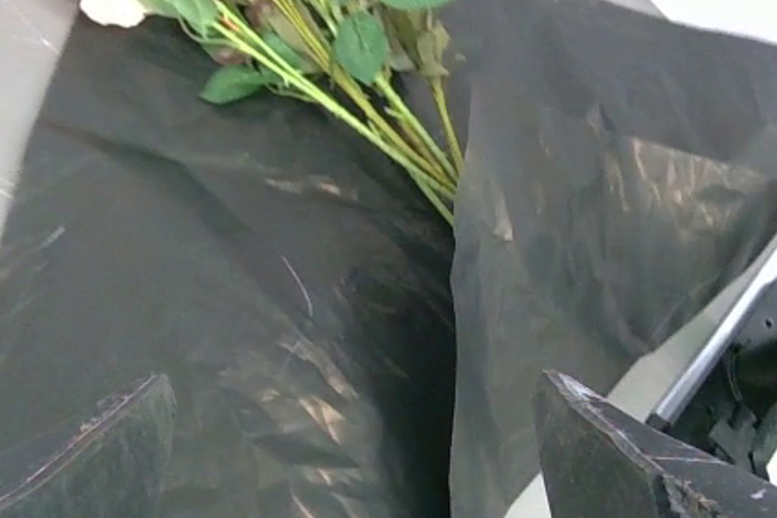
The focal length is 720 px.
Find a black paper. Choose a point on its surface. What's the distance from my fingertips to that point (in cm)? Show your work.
Where the fingertips would meet: at (350, 393), depth ≈ 14.9 cm
Black paper: at (239, 252), depth ≈ 43.5 cm
Forward = object depth − fingertip depth = 43.5 − 14.9 = 28.6 cm
Right of the fingertips ≈ -6.5 cm
Down from the fingertips ≈ -4.8 cm
Total distance = √(forward² + right² + down²) = √(28.6² + (-6.5)² + (-4.8)²) = 29.7 cm
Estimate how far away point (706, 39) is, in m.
0.603
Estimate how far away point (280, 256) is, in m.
0.442
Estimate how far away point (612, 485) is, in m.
0.104
